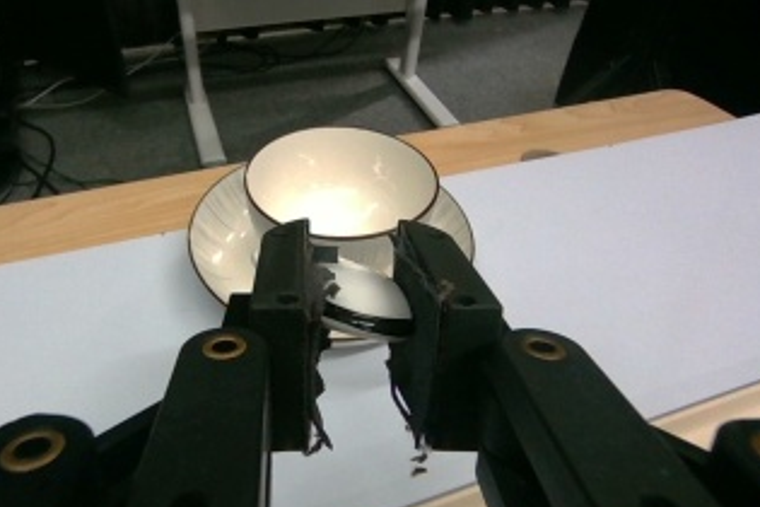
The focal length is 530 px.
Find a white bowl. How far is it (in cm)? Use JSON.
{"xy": [348, 179], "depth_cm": 35.5}
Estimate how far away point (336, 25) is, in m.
2.21
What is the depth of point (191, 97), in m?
1.65
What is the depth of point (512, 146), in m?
0.51
